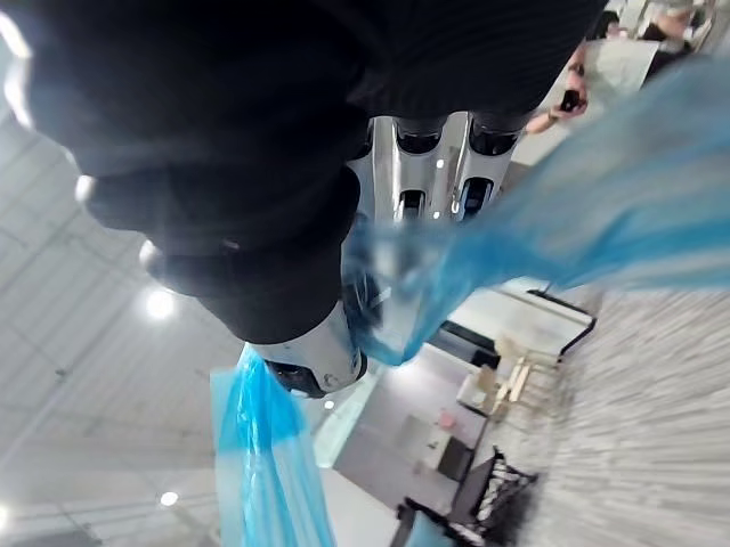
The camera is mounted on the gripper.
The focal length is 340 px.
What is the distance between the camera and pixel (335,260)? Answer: 7.8 cm.
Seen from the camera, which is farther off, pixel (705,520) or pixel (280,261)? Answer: Pixel (705,520).
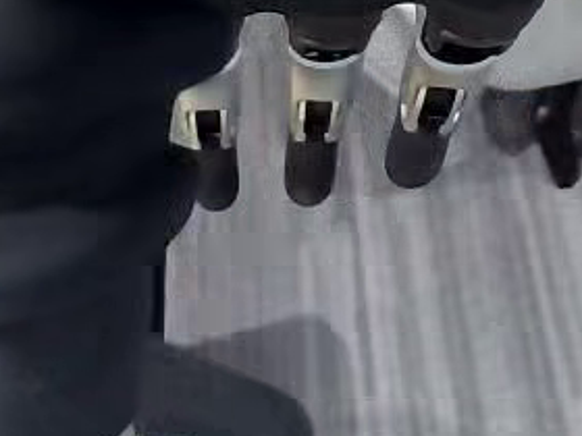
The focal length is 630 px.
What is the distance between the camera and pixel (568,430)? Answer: 61.2 cm.
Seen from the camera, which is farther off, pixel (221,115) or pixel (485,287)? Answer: Pixel (485,287).
